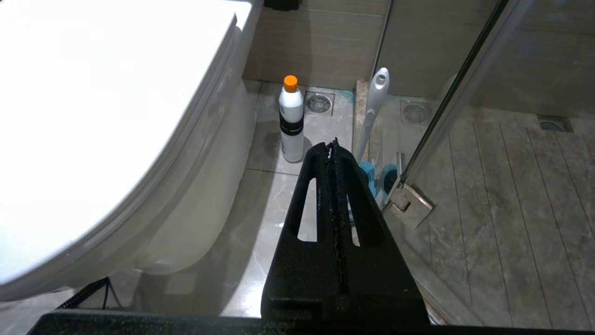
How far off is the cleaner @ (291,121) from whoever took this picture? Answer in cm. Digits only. 74.8
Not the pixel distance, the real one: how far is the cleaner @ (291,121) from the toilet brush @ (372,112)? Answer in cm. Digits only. 30.5
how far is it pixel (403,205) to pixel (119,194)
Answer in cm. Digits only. 40.8
